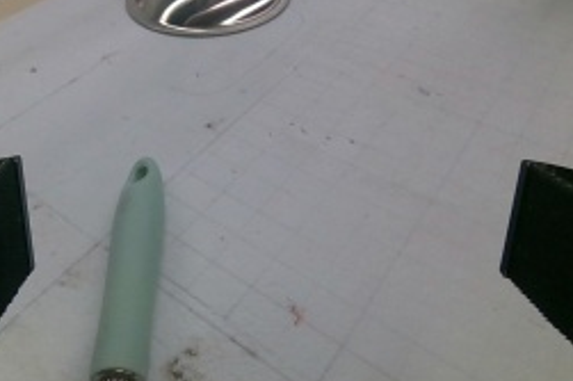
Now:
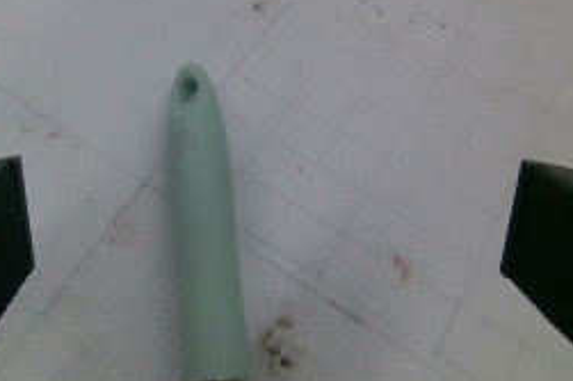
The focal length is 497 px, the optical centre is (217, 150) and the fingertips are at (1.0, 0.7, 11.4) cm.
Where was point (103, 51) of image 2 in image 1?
[86, 151]
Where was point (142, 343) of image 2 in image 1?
[69, 361]
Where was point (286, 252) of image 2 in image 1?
[201, 298]
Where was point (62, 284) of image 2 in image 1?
[16, 314]
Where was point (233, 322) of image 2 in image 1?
[140, 328]
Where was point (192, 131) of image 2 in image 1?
[135, 197]
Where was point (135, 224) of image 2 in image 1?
[84, 272]
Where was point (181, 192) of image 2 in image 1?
[119, 241]
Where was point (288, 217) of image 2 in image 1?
[207, 273]
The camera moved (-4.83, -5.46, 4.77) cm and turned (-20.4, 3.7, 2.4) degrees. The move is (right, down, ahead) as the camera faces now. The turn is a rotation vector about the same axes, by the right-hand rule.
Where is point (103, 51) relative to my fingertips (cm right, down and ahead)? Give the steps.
Match in image 1: (86, 151)
Lens distortion: small
Without the rotation = (86, 151) rotated by (20.4, -3.7, -2.4) degrees = (37, -29)
Disparity in y = -29 - 51 = -80 px
Pixels from centre = -29 - 150 = -179 px
Depth = (focal length * move down - pixels from centre * move ahead) / disparity = (497 * (-5.46) - (-179) * 4.77) / (-80) = (-2713.62 - (-853.83)) / (-80) = -1859.79 / (-80) = 23.2 cm
Right of the camera = (x - centre x) * depth / focal length = (103 - 217) * 23.2 / 497 = -5.3 cm
Down from the camera = (y - centre y) * depth / focal length = (51 - 150) * 23.2 / 497 = -4.6 cm
From the fingertips = (right, down, depth) - fingertips = (-5.3, -4.6, 23.2) - (1.0, 0.7, 11.4) = (-6.3, -5.3, 11.8) cm
If I closed now, would that point be between the fingertips? no
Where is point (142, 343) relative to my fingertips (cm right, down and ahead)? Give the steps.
Match in image 1: (69, 361)
Lens distortion: small
Without the rotation = (69, 361) rotated by (20.4, -3.7, -2.4) degrees = (52, 181)
Disparity in y = 181 - 343 = -162 px
Pixels from centre = 181 - 150 = 31 px
Depth = (focal length * move down - pixels from centre * move ahead) / disparity = (497 * (-5.46) - 31 * 4.77) / (-162) = (-2713.62 - 147.87) / (-162) = -2861.49 / (-162) = 17.7 cm
Right of the camera = (x - centre x) * depth / focal length = (142 - 217) * 17.7 / 497 = -2.7 cm
Down from the camera = (y - centre y) * depth / focal length = (343 - 150) * 17.7 / 497 = 6.9 cm
From the fingertips = (right, down, depth) - fingertips = (-2.7, 6.9, 17.7) - (1.0, 0.7, 11.4) = (-3.7, 6.2, 6.3) cm
If I closed now, would that point be between the fingertips? no
